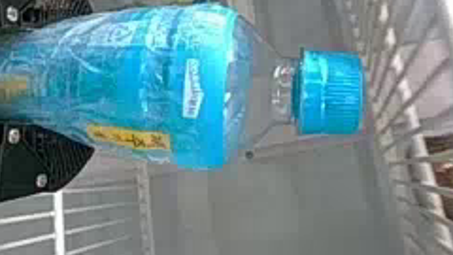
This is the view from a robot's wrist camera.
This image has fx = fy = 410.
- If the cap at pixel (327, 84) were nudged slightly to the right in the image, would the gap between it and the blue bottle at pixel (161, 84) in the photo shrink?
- no
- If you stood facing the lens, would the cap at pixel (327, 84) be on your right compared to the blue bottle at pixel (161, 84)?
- no
